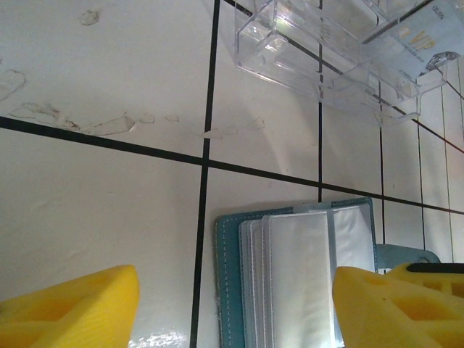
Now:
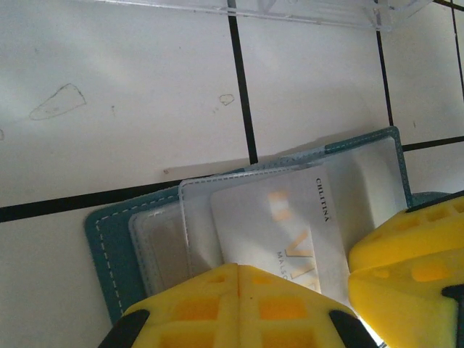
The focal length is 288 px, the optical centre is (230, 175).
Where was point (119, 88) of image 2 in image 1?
[274, 127]
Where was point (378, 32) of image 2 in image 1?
[380, 128]
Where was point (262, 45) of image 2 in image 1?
[329, 122]
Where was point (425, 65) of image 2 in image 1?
[402, 154]
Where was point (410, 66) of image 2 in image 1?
[394, 152]
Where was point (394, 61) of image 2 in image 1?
[386, 147]
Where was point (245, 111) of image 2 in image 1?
[318, 154]
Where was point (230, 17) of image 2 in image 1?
[319, 103]
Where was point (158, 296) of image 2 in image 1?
on the gripper
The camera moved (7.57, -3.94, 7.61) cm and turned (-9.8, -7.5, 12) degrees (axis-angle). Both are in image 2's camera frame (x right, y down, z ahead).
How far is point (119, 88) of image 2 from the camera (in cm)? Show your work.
In image 1: (274, 127)
Lens distortion: small
Without the rotation = (274, 127) rotated by (9.8, 7.5, -12) degrees = (299, 59)
Parallax in x = 299 - 119 = 180 px
Pixels from centre = 299 - 230 = 69 px
Depth = (focal length * move right - pixels from centre * move ahead) / parallax = (288 * 7.57 - 69 * 7.61) / 180 = (2180.16 - 525.09) / 180 = 1655.07 / 180 = 9.2 cm
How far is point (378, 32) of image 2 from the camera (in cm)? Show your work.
In image 1: (380, 128)
Lens distortion: small
Without the rotation = (380, 128) rotated by (9.8, 7.5, -12) degrees = (421, 30)
Parallax in x = 421 - 378 = 43 px
Pixels from centre = 421 - 230 = 191 px
Depth = (focal length * move right - pixels from centre * move ahead) / parallax = (288 * 7.57 - 191 * 7.61) / 43 = (2180.16 - 1453.51) / 43 = 726.65 / 43 = 16.9 cm
